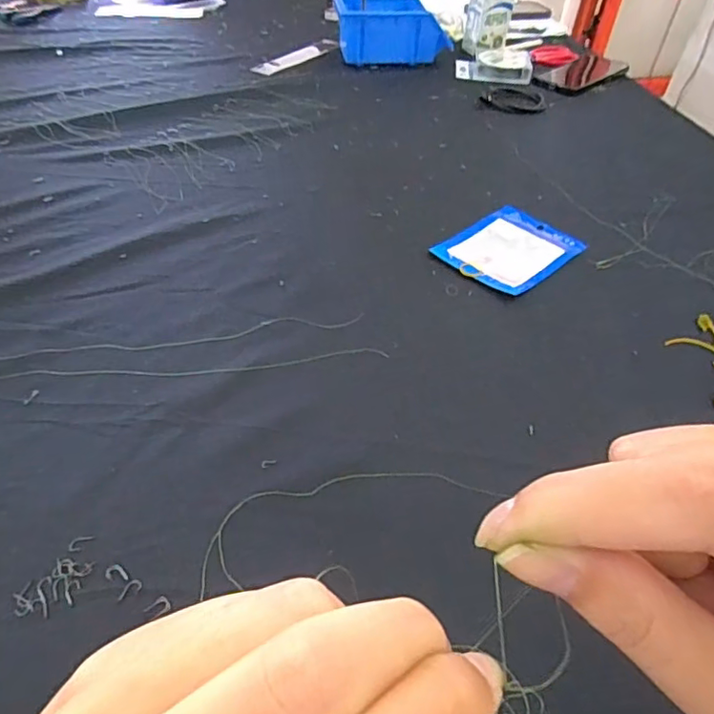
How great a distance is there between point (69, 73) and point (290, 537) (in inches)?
32.62

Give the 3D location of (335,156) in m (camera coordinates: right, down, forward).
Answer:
(-0.026, -0.244, 0.674)

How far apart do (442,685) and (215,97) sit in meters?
0.83

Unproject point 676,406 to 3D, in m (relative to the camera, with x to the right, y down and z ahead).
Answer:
(0.237, 0.036, 0.426)

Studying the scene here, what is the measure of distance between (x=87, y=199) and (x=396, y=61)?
542mm

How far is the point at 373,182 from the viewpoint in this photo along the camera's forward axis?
0.63 meters

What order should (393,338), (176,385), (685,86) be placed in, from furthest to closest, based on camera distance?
(685,86) > (393,338) > (176,385)

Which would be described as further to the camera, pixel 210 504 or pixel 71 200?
pixel 71 200

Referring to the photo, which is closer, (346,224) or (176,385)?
(176,385)

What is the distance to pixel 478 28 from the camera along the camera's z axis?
922 millimetres

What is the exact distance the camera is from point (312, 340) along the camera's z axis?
0.46m

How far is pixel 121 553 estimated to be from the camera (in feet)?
1.05

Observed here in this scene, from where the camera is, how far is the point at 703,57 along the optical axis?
1.55 metres

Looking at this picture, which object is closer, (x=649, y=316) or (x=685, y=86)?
(x=649, y=316)

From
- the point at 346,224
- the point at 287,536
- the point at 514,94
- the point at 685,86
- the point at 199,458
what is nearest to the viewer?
the point at 287,536

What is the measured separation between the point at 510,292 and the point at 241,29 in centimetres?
80.2

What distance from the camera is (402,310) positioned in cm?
48.6

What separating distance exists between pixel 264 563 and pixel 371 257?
30.7 centimetres

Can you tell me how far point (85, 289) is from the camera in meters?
0.49

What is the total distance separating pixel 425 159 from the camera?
67.5 centimetres

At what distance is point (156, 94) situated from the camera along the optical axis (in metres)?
0.77

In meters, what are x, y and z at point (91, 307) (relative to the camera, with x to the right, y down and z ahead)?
(-0.229, -0.042, 0.473)

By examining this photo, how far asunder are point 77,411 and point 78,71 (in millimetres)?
682
